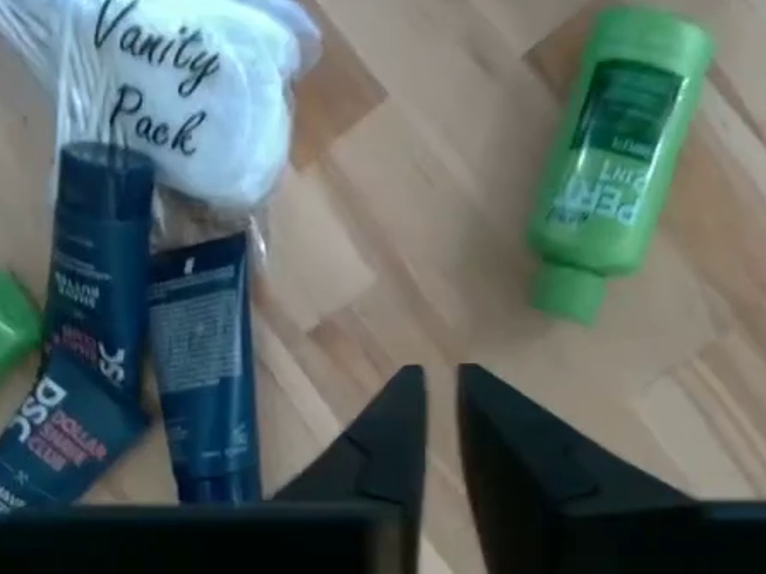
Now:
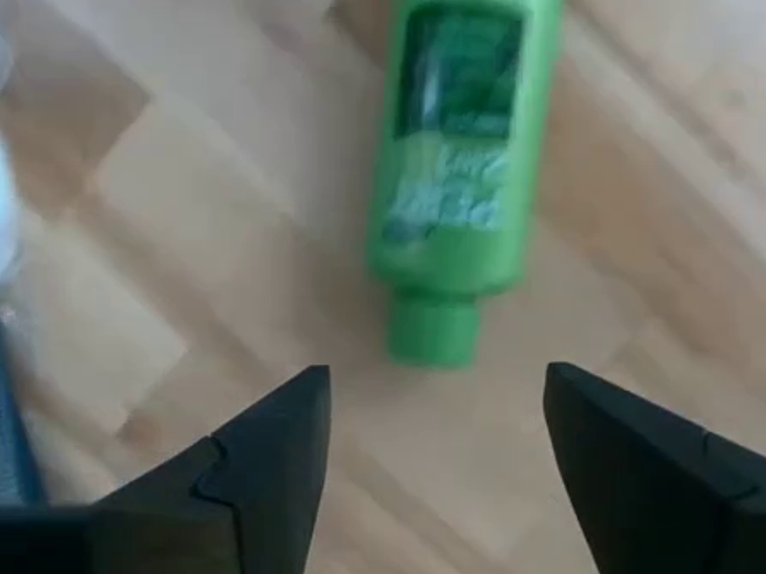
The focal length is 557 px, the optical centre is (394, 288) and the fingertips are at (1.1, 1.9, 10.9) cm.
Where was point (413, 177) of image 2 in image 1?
[581, 178]
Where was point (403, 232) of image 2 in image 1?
[563, 215]
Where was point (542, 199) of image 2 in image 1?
[665, 212]
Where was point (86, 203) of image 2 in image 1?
[325, 161]
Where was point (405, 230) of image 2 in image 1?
[564, 214]
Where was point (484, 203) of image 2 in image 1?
[627, 205]
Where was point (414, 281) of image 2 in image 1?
[562, 252]
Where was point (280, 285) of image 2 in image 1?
[451, 243]
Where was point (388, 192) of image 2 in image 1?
[558, 185]
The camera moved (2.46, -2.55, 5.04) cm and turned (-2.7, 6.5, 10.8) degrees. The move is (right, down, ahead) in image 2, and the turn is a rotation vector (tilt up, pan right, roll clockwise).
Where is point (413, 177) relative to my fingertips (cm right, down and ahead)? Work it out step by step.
Same point in image 1: (581, 178)
Lens distortion: small
With the camera's turn undone = (581, 178) rotated by (2.7, -6.5, -10.8) degrees = (489, 127)
Disparity in x = 489 − 413 = 76 px
Pixels from centre = 489 − 394 = 95 px
Depth = (focal length × move right − pixels from centre × move ahead) ÷ disparity = (557 × 2.46 − 95 × 5.04) ÷ 76 = (1370.22 − 478.8) ÷ 76 = 891.42 ÷ 76 = 11.7 cm
Right of the camera = (x − centre x) × depth ÷ focal length = (413 − 394) × 11.7 ÷ 557 = 0.4 cm
Down from the camera = (y − centre y) × depth ÷ focal length = (177 − 288) × 11.7 ÷ 557 = -2.3 cm
From the fingertips = (right, down, depth) − fingertips = (0.4, -2.3, 11.7) − (1.1, 1.9, 10.9) = (-0.7, -4.2, 0.8) cm
Between the fingers? no
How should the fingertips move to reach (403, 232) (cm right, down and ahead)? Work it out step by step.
Same point in image 1: (563, 215)
Lens distortion: small
With the camera's turn undone = (563, 215) rotated by (2.7, -6.5, -10.8) degrees = (479, 166)
Disparity in x = 479 − 403 = 76 px
Pixels from centre = 479 − 394 = 85 px
Depth = (focal length × move right − pixels from centre × move ahead) ÷ disparity = (557 × 2.46 − 85 × 5.04) ÷ 76 = (1370.22 − 428.4) ÷ 76 = 941.82 ÷ 76 = 12.4 cm
Right of the camera = (x − centre x) × depth ÷ focal length = (403 − 394) × 12.4 ÷ 557 = 0.2 cm
Down from the camera = (y − centre y) × depth ÷ focal length = (232 − 288) × 12.4 ÷ 557 = -1.2 cm
From the fingertips = (right, down, depth) − fingertips = (0.2, -1.2, 12.4) − (1.1, 1.9, 10.9) = (-0.9, -3.1, 1.5) cm
Between the fingers? no
